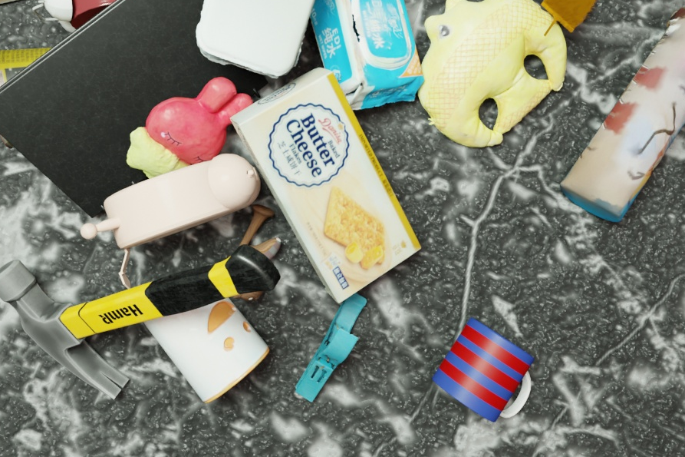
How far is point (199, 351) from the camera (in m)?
0.66
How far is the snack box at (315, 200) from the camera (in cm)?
69.3
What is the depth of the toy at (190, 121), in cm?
69.3
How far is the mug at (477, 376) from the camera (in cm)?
72.9
